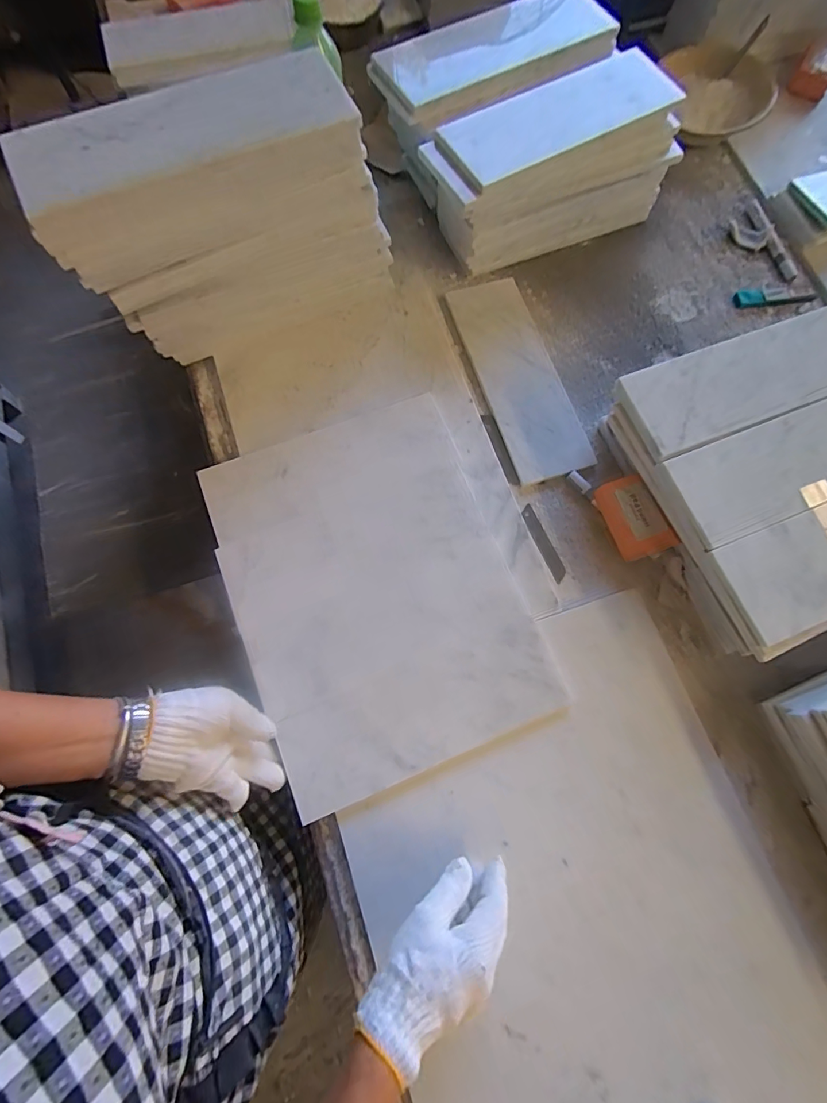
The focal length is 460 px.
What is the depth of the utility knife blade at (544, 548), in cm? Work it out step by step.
Edge pixels: (524, 506), (563, 580)
Physical span across the line of sight ≈ 9.9 cm
Span in pixels = √((563 − 524)² + (580 − 506)²) = 84 px
Depth = focal length × physical span ÷ span in pixels = 460 × 9.9 ÷ 84 = 54.2 cm
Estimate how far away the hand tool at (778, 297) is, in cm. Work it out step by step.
Edge pixels: (732, 300), (815, 294)
Physical span across the line of sight ≈ 11.7 cm
Span in pixels = √((815 − 732)² + (300 − 294)²) = 83 px
Depth = focal length × physical span ÷ span in pixels = 460 × 11.7 ÷ 83 = 64.8 cm
